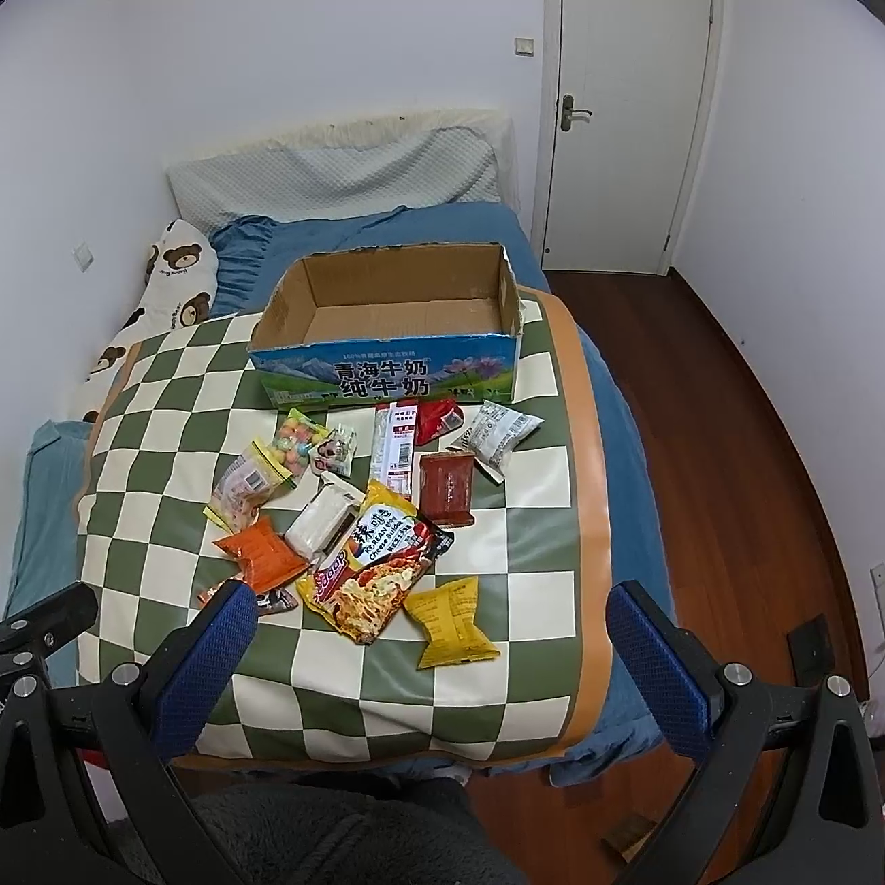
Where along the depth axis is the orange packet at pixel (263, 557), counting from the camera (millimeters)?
Approximately 445 millimeters.
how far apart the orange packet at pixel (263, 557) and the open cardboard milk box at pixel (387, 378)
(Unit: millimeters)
The distance is about 253 millimeters.
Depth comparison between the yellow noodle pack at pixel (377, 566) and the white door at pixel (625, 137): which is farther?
I'd go with the white door.
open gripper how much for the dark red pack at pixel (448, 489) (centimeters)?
Probably around 5.8 centimeters.
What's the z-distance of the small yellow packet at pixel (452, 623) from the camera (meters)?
Estimated at 0.395 meters.
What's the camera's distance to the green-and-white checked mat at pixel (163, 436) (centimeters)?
Roughly 53.7 centimeters.
